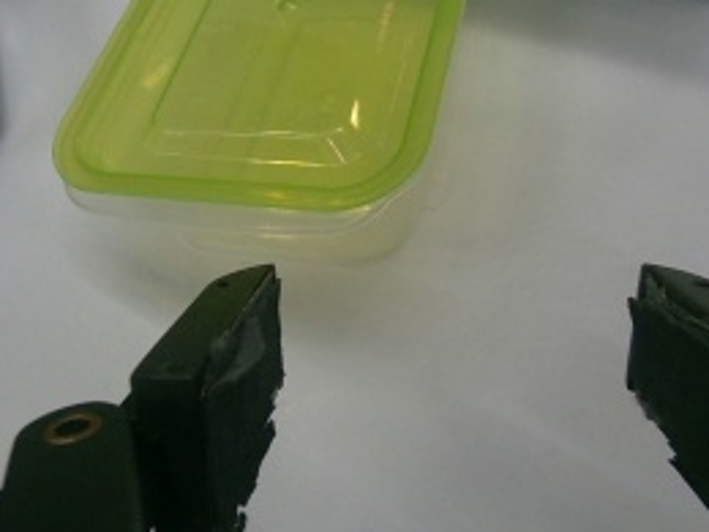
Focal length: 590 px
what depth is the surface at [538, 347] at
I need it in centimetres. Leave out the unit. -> 16.6
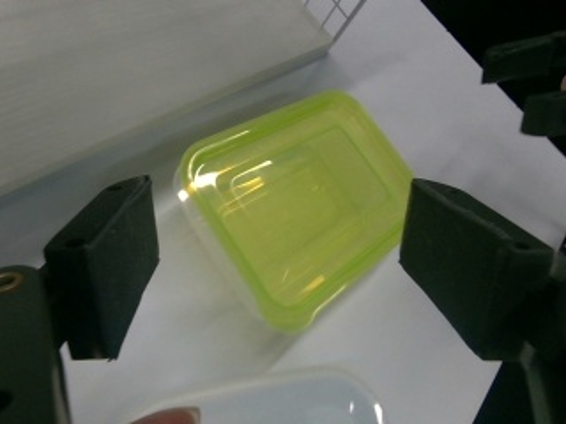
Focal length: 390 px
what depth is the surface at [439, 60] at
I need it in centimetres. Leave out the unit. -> 45.0
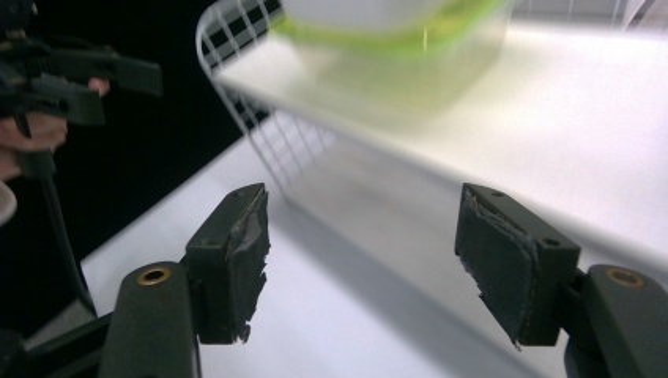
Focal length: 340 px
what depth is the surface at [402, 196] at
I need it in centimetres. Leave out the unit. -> 42.3
